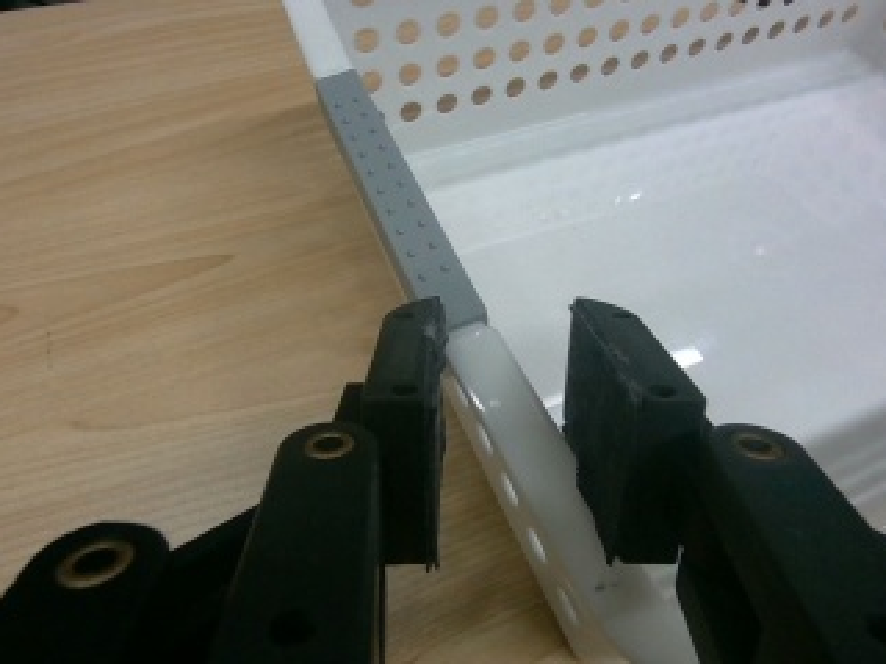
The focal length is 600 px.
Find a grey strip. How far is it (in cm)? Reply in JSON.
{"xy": [427, 266], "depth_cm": 11.2}
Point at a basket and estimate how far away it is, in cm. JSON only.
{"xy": [746, 170], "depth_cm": 24.7}
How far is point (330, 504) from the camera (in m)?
0.062
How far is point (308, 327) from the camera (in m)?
0.200
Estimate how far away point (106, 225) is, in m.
0.223
